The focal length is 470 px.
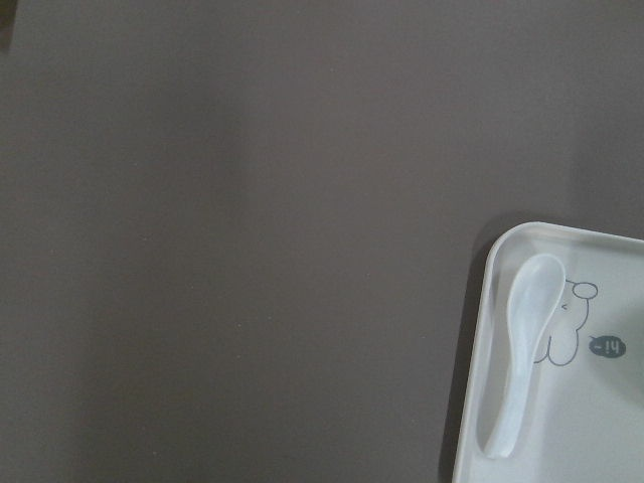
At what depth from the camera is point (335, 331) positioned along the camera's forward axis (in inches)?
12.81

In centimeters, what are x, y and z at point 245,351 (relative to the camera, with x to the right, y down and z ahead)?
(-5.3, 7.4, 32.1)

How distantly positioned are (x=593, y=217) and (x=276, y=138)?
0.773 ft

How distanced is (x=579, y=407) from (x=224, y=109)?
0.329 meters

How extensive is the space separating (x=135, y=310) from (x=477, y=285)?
237 mm

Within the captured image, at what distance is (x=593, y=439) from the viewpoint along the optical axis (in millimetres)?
338

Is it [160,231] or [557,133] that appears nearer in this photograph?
[160,231]

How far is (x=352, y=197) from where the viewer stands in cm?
32.7

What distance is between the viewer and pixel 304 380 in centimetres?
32.4

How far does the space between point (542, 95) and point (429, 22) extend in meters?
0.097

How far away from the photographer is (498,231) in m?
0.334

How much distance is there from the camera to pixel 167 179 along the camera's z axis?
0.317 m

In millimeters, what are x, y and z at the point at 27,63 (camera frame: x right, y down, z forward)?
(-197, -121, 311)

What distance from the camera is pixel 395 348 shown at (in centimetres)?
32.8

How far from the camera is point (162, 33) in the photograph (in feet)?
1.042

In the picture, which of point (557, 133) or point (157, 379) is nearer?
point (157, 379)

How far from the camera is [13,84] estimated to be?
31.1 centimetres

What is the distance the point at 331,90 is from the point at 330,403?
0.714 feet

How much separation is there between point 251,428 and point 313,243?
0.134 m

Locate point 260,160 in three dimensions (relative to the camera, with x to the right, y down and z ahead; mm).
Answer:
(-43, -58, 322)
